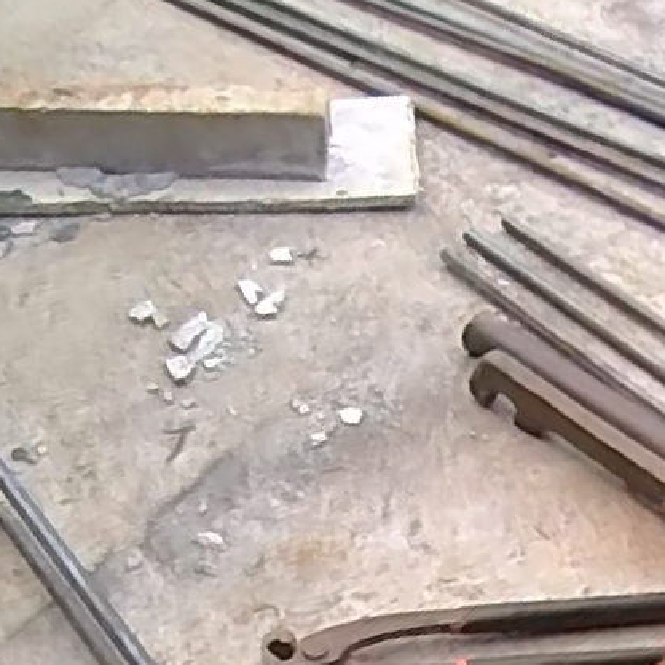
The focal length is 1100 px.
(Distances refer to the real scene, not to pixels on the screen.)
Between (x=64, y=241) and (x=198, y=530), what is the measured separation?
29.8cm

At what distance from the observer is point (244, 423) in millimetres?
664

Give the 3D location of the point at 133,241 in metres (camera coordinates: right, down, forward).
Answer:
(-0.144, -0.066, 0.800)

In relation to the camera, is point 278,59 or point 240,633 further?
point 278,59

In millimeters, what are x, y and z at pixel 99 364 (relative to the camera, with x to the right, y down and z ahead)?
(-148, 20, 699)

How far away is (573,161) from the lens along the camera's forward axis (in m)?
0.86

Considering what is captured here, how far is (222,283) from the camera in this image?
0.77 metres

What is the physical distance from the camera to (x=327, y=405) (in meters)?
0.67

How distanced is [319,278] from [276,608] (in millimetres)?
269

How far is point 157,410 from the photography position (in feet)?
2.21

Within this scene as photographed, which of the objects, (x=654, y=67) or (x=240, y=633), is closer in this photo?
(x=240, y=633)

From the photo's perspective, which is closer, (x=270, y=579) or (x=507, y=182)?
(x=270, y=579)

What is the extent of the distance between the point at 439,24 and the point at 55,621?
673mm

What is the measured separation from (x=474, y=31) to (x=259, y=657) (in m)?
0.66

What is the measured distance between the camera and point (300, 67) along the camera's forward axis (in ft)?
3.21

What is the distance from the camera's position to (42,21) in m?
1.12

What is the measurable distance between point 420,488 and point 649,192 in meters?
0.33

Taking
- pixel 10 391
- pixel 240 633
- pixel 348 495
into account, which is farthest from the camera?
pixel 10 391

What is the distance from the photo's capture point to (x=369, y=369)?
697 millimetres

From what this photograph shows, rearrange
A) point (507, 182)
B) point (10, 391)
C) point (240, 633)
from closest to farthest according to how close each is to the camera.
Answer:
point (240, 633) < point (10, 391) < point (507, 182)

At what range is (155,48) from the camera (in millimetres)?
1027

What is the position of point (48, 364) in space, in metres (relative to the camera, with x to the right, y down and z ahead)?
(-0.183, 0.021, 0.707)

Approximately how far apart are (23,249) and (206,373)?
0.21 meters
